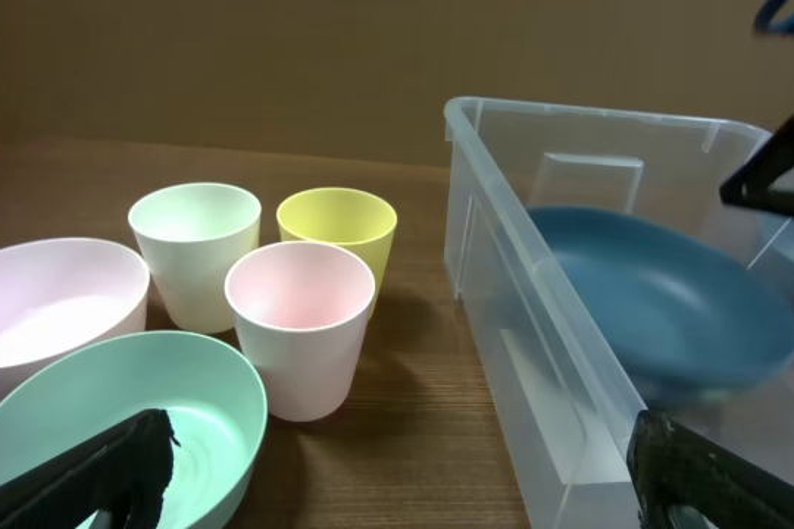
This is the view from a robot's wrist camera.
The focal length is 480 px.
Is the horizontal gap from the green bowl @ (169, 369) to the left edge bigger than half the image width?

No

Is the yellow cup inside a full-height crop that spans from the image's left edge to the gripper?

Yes

To reach the blue bowl @ (699, 325) from the image centre, should the gripper move away from or towards the image's left edge?

Away from

From the wrist camera's view, if the gripper slides right, is it moving away from or toward the yellow cup?

Away from

